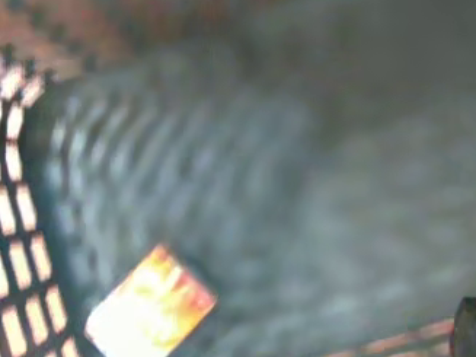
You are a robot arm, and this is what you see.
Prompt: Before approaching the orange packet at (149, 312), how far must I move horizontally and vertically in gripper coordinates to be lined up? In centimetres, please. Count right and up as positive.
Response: (-4.7, -14.7)

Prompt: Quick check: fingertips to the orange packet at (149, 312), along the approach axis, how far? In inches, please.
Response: 6.1

